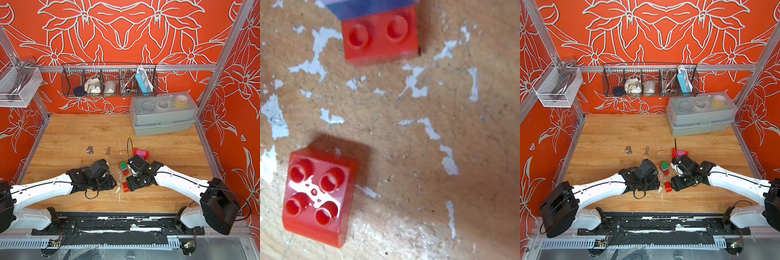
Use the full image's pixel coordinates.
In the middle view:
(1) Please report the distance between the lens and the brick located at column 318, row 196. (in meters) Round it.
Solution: 0.12 meters
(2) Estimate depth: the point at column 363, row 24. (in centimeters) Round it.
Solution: 11 centimeters
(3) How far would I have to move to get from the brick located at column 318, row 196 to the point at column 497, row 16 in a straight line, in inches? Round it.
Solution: 4 inches
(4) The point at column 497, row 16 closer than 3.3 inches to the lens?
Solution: No
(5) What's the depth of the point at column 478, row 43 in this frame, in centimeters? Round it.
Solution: 13 centimeters
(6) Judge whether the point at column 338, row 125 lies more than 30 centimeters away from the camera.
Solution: No
